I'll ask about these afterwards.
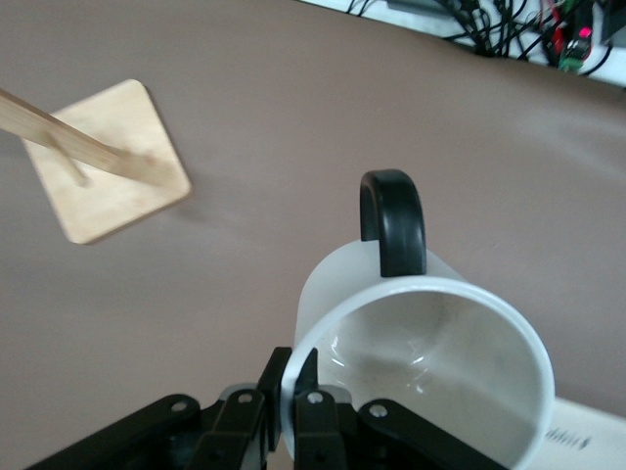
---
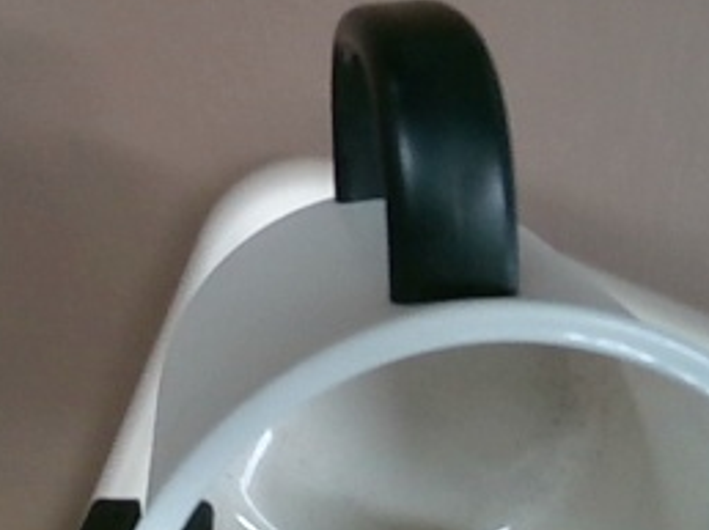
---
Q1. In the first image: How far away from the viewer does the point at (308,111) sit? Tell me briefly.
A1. I'd estimate 48.5 cm.

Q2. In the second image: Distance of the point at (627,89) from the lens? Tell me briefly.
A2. The camera is 34.7 cm from the point at (627,89).

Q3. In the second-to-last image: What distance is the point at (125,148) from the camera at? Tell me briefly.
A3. Looks like 46.6 cm.

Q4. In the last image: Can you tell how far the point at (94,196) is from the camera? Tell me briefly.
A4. Maybe 31.7 cm.

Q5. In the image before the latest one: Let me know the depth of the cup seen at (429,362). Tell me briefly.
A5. Around 19.4 cm.

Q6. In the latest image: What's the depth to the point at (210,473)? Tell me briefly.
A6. Somewhere near 12.3 cm.

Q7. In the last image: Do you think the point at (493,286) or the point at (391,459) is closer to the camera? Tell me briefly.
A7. The point at (493,286) is nearer.

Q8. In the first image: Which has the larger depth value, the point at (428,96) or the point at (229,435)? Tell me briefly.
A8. The point at (428,96).

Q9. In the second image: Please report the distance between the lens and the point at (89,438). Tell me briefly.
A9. 32.9 cm from the camera.

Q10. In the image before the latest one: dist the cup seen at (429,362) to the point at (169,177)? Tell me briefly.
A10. Roughly 38.9 cm in a straight line.

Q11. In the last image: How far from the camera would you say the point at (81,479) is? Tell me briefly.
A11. Its depth is about 33.0 cm.

